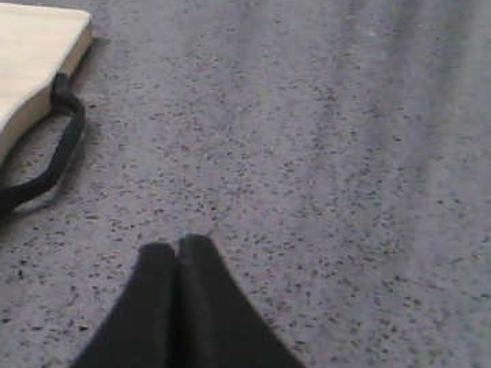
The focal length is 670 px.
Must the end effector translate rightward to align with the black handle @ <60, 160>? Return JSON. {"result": false}
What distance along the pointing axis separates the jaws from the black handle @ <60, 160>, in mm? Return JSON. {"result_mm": 140}
